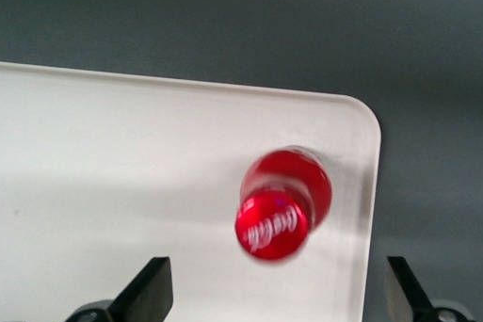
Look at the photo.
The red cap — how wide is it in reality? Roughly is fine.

27mm.

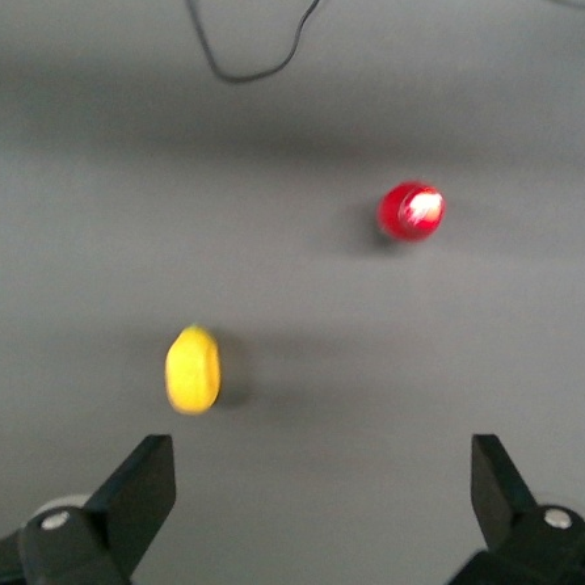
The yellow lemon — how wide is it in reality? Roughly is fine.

53mm.

